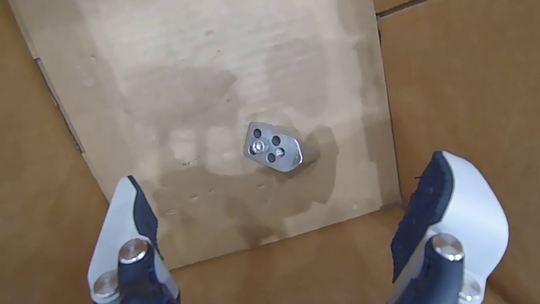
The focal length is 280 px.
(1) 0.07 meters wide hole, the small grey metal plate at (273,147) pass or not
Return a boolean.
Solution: True
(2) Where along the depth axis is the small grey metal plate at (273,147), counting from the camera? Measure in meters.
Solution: 0.183 meters
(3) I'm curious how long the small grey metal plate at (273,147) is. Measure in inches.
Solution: 1.7 inches
